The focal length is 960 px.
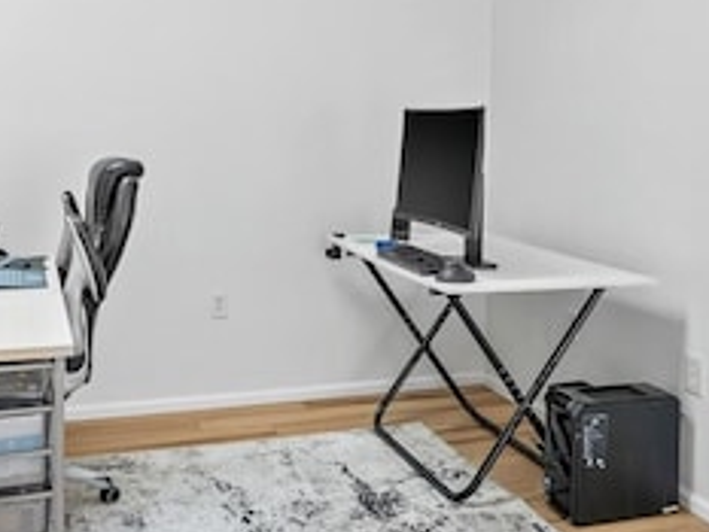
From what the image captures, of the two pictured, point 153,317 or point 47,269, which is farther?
point 153,317

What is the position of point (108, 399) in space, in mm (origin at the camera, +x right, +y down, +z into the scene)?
(-1045, 546, 4117)

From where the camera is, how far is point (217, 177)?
4.12m

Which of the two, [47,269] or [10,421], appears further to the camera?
[47,269]

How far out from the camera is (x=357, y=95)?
430 cm

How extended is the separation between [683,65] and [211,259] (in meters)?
2.09

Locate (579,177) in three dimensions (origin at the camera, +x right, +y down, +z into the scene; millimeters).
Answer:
(895, -366, 3843)

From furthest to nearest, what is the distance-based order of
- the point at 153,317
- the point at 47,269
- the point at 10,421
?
the point at 153,317
the point at 47,269
the point at 10,421

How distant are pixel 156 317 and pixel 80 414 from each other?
50 cm

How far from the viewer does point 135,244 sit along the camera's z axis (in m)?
4.06

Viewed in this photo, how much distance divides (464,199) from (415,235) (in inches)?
38.7

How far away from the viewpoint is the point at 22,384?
2306 millimetres

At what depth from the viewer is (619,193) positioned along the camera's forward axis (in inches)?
141

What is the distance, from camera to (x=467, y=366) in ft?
15.3

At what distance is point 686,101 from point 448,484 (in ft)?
5.02

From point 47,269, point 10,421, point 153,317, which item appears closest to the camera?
point 10,421

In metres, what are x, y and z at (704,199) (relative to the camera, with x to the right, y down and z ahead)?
(1.13, -0.23, 3.14)

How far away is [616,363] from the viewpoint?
364 centimetres

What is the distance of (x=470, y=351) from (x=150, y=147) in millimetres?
1792

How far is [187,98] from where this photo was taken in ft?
13.2

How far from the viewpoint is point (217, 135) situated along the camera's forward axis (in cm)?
410

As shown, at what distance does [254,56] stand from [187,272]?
0.98 meters

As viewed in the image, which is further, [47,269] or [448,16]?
[448,16]
